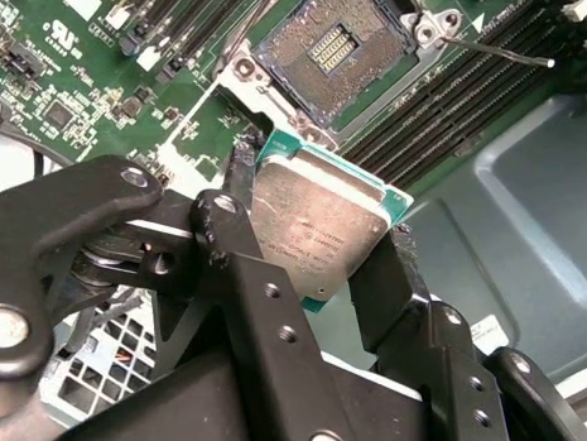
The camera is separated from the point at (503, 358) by 110 millimeters.
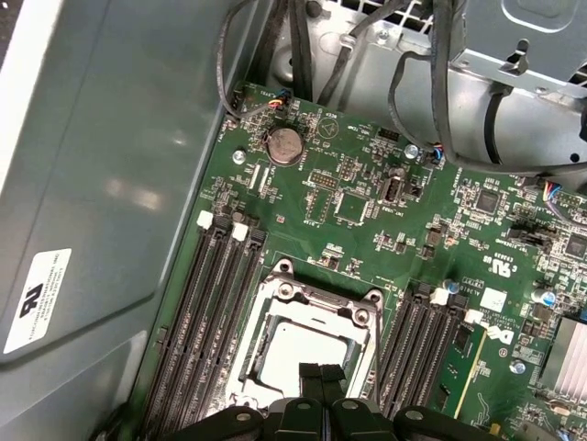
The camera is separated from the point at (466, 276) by 212 millimeters.
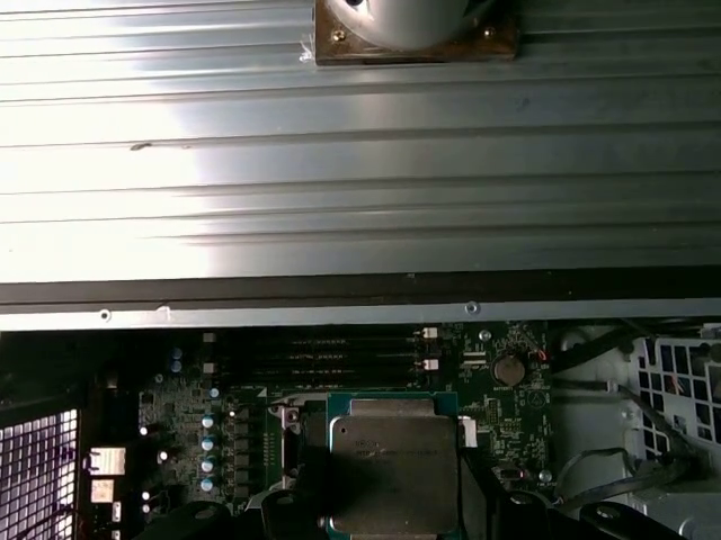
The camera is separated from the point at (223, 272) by 337 millimeters.
